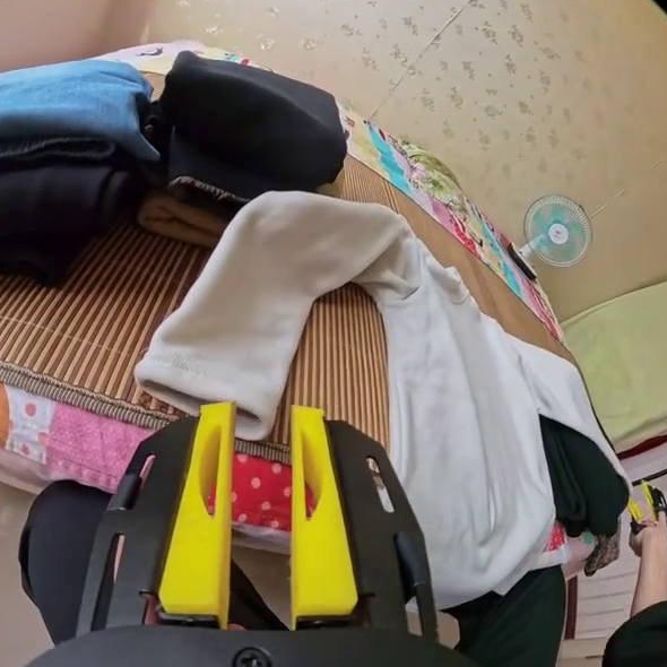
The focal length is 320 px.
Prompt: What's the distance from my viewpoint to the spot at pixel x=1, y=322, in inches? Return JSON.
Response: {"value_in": 6.1}

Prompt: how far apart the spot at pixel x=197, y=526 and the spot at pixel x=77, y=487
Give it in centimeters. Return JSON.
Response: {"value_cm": 19.1}

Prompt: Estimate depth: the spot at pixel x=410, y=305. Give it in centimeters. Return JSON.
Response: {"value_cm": 43.1}

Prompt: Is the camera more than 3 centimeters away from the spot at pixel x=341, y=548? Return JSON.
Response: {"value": true}

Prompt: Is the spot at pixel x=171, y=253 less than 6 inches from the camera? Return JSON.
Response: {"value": false}

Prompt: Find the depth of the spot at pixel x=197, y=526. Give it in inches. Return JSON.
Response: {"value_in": 2.4}

